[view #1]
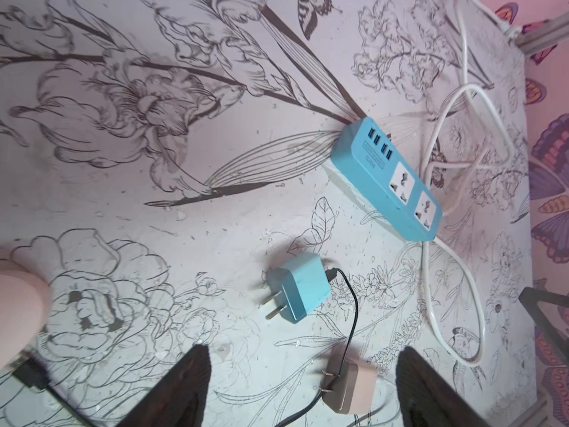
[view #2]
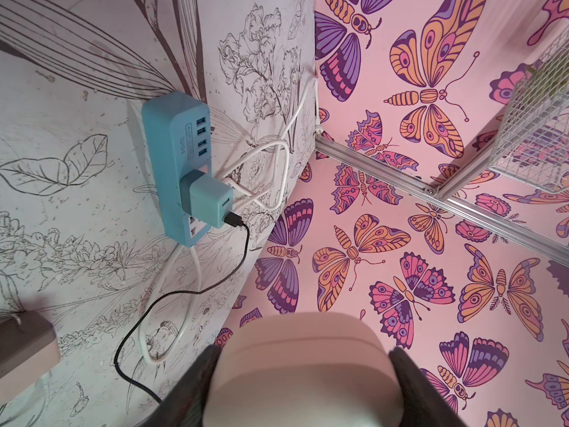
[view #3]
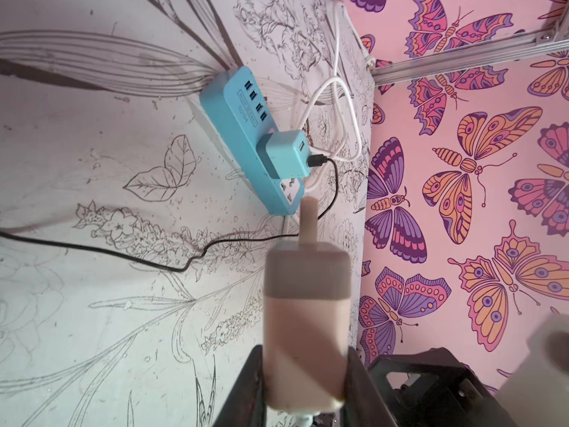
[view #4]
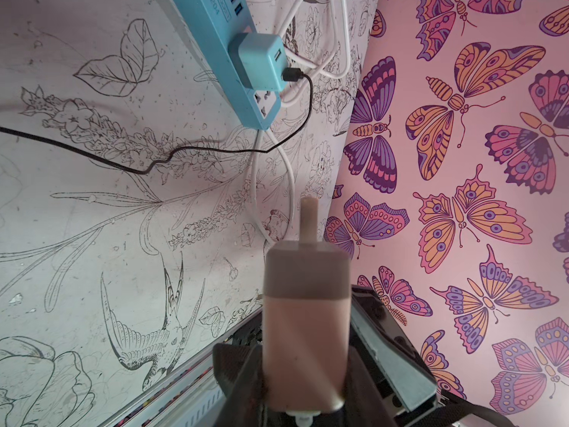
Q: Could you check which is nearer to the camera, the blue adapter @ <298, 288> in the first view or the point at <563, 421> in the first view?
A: the blue adapter @ <298, 288> in the first view
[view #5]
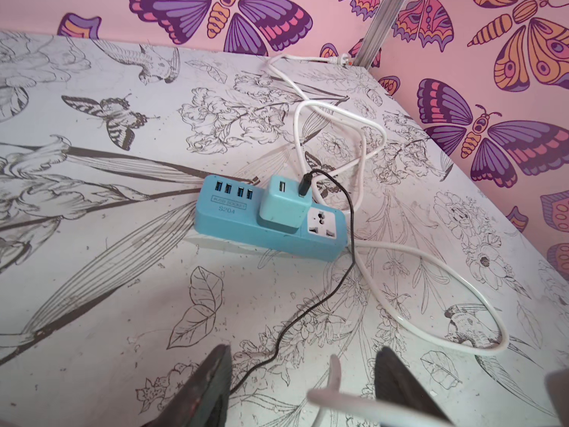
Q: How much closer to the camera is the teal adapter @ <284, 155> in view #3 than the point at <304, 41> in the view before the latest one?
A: 148 millimeters
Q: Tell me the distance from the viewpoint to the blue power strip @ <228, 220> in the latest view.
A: roughly 246 millimeters
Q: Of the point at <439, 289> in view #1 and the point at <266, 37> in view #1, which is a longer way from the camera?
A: the point at <439, 289> in view #1
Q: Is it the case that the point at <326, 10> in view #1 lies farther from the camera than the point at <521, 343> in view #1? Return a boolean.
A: false
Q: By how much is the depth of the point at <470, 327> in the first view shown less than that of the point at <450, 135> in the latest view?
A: 180 millimeters
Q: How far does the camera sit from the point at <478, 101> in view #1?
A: roughly 431 millimeters
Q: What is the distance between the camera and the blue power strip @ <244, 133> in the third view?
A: roughly 247 millimeters
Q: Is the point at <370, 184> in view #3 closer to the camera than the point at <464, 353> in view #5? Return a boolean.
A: false
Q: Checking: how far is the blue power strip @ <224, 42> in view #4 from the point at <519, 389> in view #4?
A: roughly 903 millimeters
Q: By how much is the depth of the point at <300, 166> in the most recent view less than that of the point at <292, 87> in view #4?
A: 52 millimeters
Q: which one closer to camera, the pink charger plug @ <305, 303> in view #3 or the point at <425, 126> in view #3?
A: the pink charger plug @ <305, 303> in view #3
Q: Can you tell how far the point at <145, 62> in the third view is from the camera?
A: roughly 202 millimeters
